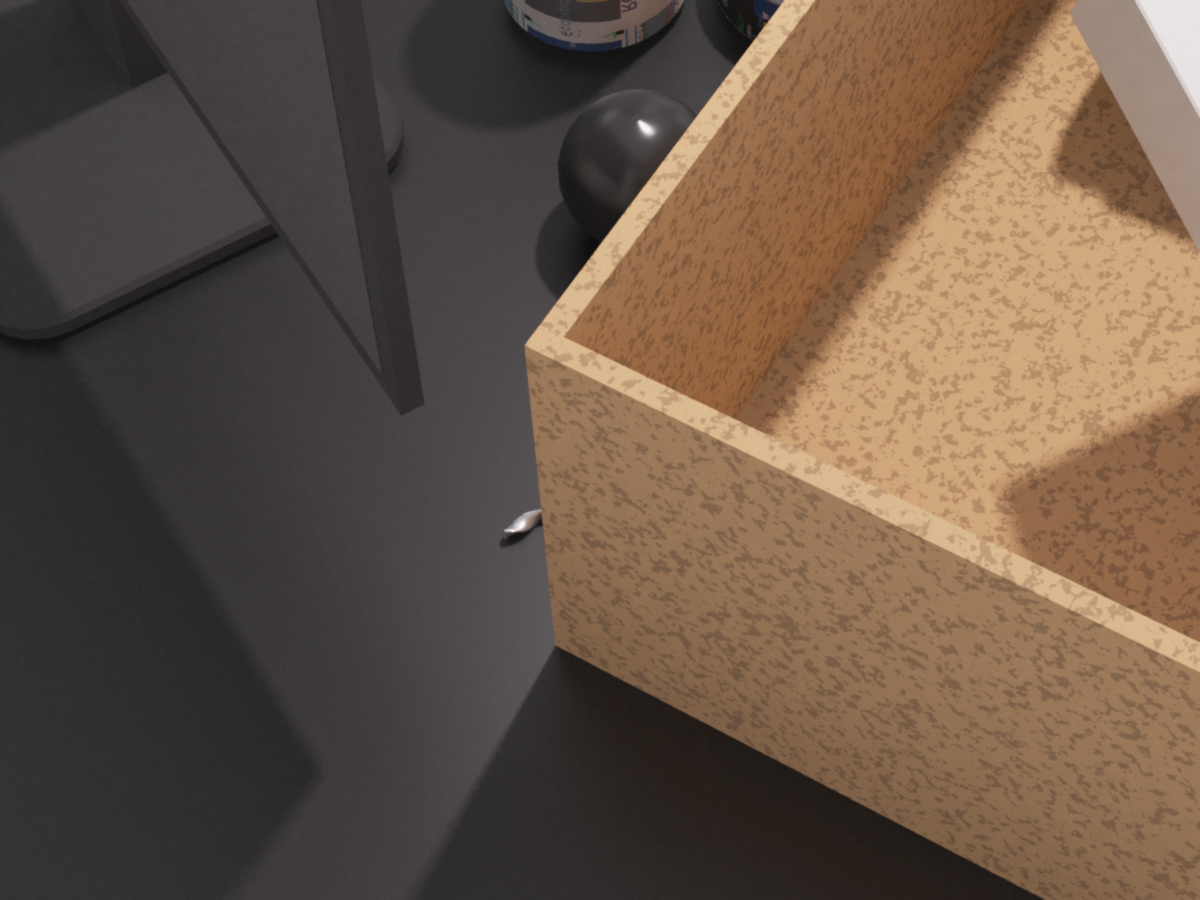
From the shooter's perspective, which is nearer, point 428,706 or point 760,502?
point 760,502

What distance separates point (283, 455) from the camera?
100.5cm

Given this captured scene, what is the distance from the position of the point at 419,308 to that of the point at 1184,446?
27.0cm

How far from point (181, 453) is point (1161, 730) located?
0.38 metres

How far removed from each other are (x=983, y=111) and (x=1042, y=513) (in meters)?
0.17

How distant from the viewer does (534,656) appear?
95.8 cm

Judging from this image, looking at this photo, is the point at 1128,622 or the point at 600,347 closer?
the point at 1128,622

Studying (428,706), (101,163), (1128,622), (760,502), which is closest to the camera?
(1128,622)

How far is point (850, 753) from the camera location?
2.955 feet

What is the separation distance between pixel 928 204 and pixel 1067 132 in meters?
0.06

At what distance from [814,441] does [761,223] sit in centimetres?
9.7

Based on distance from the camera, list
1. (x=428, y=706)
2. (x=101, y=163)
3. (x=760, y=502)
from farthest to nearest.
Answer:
(x=101, y=163) > (x=428, y=706) > (x=760, y=502)

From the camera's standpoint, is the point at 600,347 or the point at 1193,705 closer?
the point at 1193,705

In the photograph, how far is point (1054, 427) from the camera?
995 millimetres

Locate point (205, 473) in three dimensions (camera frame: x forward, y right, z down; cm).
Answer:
(100.2, -13.5, 0.8)

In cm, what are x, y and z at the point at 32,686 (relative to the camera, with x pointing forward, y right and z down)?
(95.9, -18.6, 7.7)

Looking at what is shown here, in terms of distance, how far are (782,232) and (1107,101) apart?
18.1 cm

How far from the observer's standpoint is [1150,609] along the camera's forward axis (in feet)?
3.13

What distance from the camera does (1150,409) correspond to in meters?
1.00

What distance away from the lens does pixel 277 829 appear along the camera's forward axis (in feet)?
3.04

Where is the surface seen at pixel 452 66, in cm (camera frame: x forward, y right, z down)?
(109.8, -5.5, -14.4)

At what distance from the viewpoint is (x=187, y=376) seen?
102.5 centimetres

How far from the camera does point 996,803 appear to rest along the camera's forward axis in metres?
0.87
